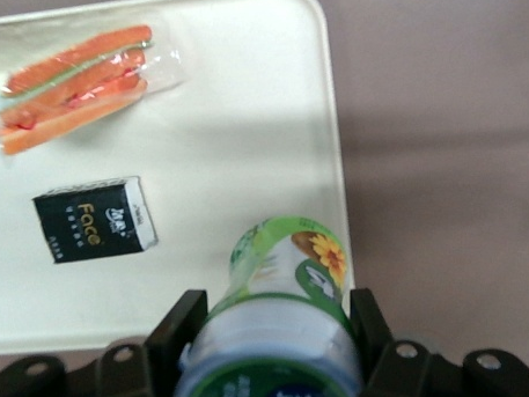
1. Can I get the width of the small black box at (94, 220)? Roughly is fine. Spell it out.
Seventy-five millimetres.
